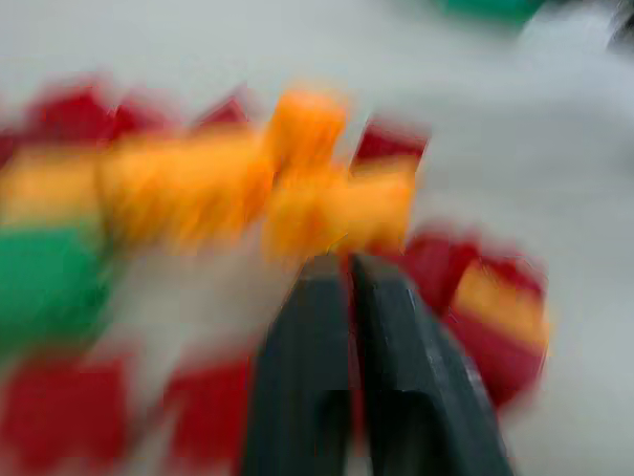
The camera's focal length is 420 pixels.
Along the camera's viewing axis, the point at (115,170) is 0.14 meters out.
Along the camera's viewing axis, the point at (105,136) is 0.16 meters out.
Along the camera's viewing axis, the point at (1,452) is 0.10 meters out.
